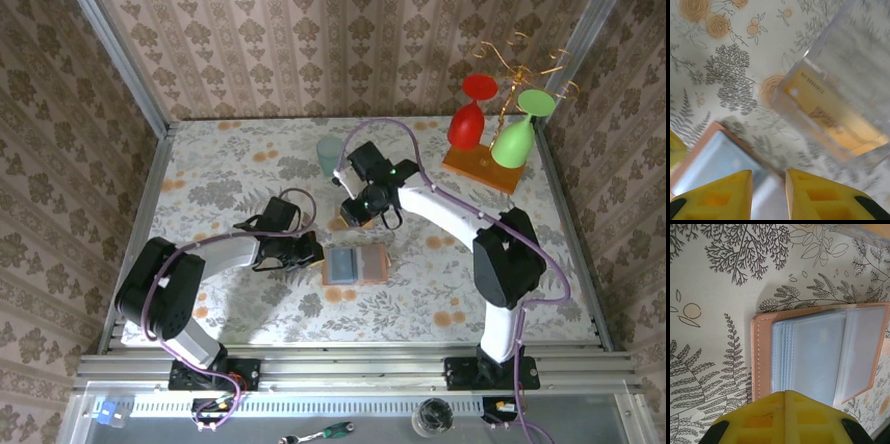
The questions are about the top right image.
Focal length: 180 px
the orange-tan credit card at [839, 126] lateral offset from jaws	6.3 centimeters to the right
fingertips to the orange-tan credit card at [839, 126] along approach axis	6.7 centimeters
